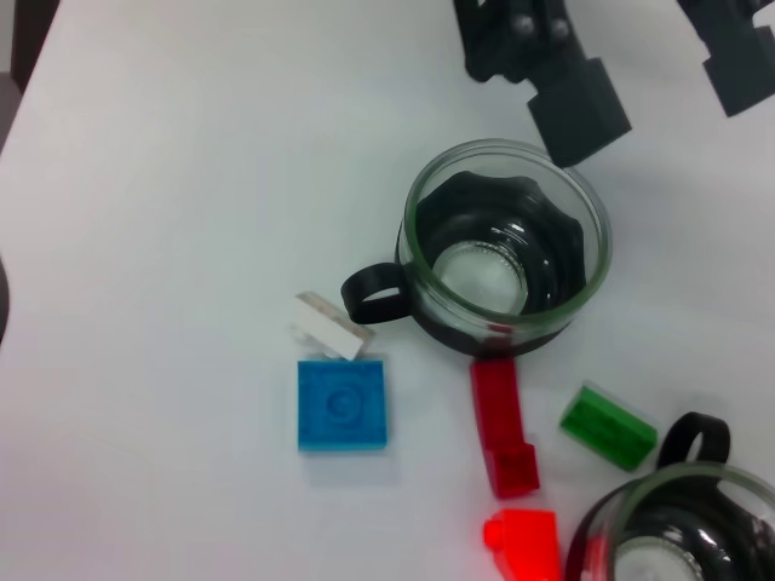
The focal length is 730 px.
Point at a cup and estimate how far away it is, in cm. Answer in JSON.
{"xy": [504, 242], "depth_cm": 30.9}
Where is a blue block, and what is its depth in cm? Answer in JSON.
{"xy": [340, 392], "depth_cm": 27.5}
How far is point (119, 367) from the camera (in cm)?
27.6
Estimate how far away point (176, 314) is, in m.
0.29
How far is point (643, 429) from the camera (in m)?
0.28
